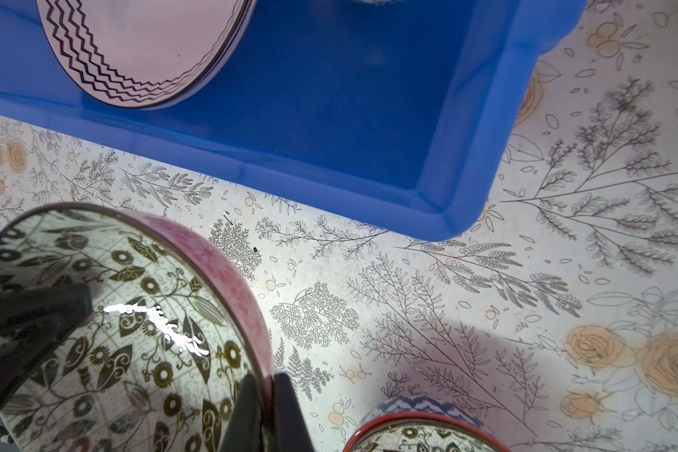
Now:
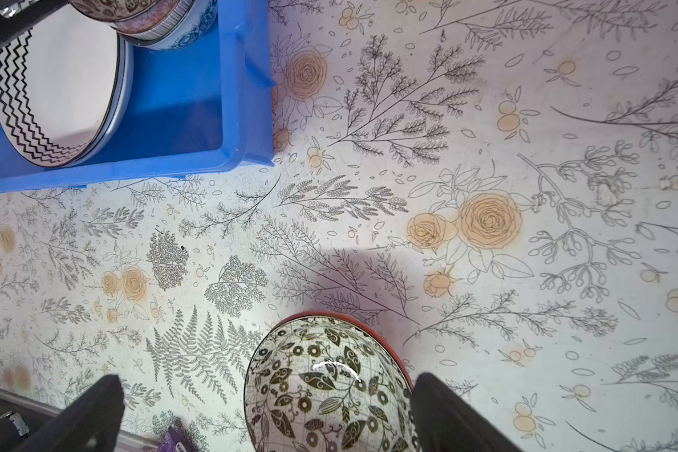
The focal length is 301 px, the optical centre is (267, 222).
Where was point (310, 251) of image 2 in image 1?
[427, 314]
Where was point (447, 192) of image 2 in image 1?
[644, 314]
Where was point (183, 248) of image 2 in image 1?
[256, 250]
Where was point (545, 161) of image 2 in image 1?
out of view
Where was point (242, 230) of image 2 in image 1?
[343, 259]
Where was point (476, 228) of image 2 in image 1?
[662, 367]
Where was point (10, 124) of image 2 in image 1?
[52, 18]
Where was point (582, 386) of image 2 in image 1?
out of view
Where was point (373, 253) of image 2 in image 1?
[510, 345]
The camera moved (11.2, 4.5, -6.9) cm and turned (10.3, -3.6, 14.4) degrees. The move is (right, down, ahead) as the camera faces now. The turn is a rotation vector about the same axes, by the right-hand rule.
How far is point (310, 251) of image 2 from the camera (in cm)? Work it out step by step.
Same point in image 1: (427, 314)
Lens distortion: small
Without the rotation = (427, 314) rotated by (-10.3, 3.6, -14.4) degrees = (491, 330)
Shift in x = 491 − 310 = 181 px
Pixels from centre = 491 − 267 = 224 px
Depth = (focal length × move right − pixels from centre × move ahead) ÷ shift = (301 × 11.2 − 224 × (-6.9)) ÷ 181 = (3371.2 − (-1545.6)) ÷ 181 = 4916.8 ÷ 181 = 27.2 cm
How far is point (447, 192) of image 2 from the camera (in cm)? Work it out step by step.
Same point in image 1: (644, 314)
Lens distortion: small
Without the rotation = (644, 314) rotated by (-10.3, 3.6, -14.4) degrees = (737, 271)
Shift in x = 737 − 447 = 290 px
Pixels from centre = 737 − 267 = 470 px
Depth = (focal length × move right − pixels from centre × move ahead) ÷ shift = (301 × 11.2 − 470 × (-6.9)) ÷ 290 = (3371.2 − (-3243)) ÷ 290 = 6614.2 ÷ 290 = 22.8 cm
